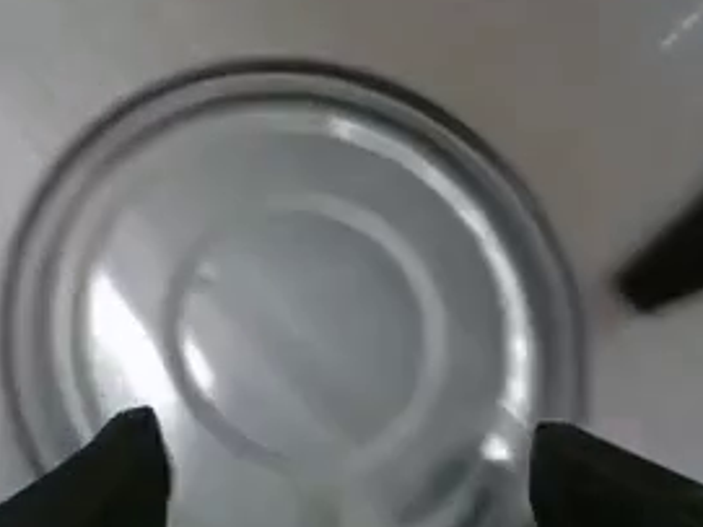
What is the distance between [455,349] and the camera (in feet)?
0.513

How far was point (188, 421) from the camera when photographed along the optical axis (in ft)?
0.457

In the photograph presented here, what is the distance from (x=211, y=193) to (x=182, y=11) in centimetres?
4.3

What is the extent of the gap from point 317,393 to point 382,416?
1.2 centimetres

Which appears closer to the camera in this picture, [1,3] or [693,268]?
[1,3]

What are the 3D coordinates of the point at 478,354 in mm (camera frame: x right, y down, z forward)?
(23, 17, 157)

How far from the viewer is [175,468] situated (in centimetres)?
13.6

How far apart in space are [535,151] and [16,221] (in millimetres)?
107

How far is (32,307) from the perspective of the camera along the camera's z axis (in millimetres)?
140

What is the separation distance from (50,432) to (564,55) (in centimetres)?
13.6

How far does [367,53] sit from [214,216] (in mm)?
53

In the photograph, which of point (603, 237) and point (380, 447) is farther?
point (603, 237)

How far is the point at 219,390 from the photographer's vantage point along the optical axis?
0.468 feet

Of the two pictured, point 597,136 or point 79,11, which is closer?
point 79,11

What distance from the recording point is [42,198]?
0.488 ft

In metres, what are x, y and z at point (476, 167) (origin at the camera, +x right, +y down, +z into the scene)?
(0.024, -0.019, 0.173)

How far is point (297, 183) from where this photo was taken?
0.159 m

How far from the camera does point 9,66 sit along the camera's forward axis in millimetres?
157

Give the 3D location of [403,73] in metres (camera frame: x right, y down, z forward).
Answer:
(0.010, -0.040, 0.181)

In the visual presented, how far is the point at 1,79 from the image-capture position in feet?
0.510

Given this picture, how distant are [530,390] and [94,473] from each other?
0.308 ft
